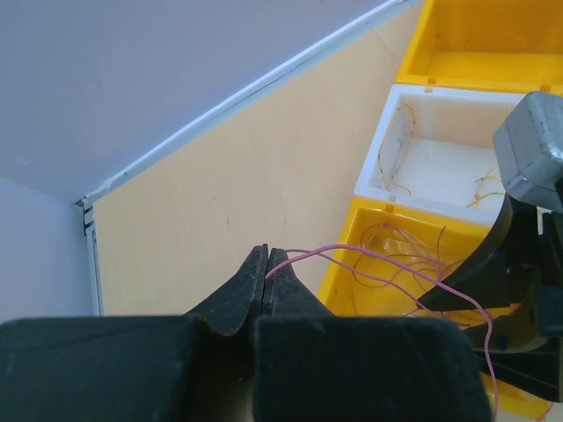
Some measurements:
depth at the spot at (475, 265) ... 0.208 m
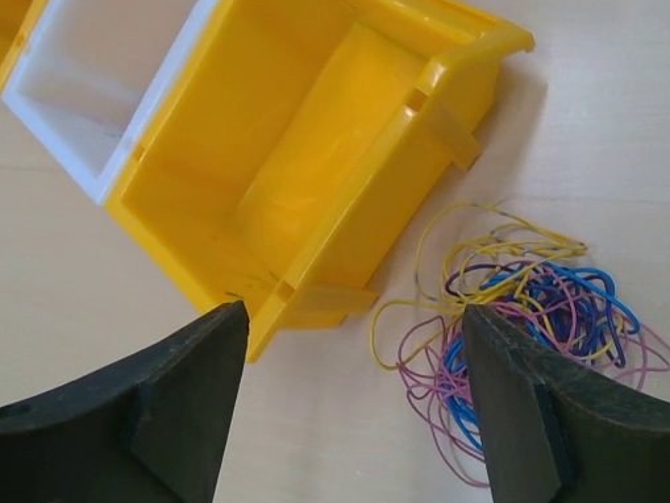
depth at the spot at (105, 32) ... 0.325 m
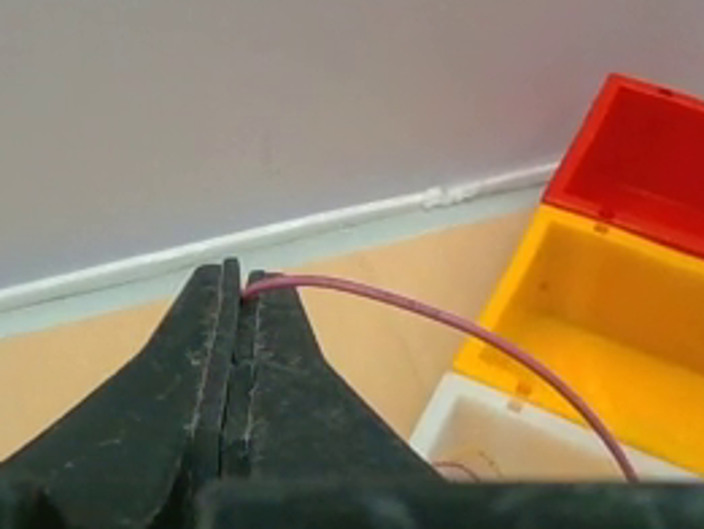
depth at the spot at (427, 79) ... 0.614 m
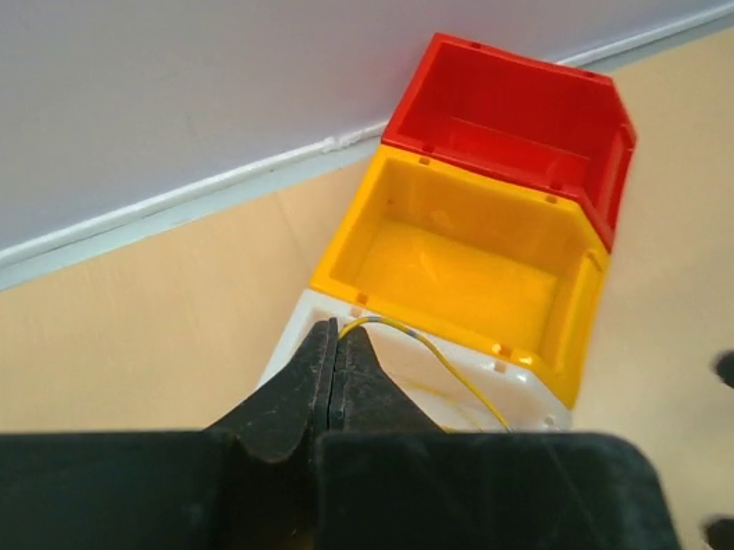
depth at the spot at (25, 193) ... 0.400 m
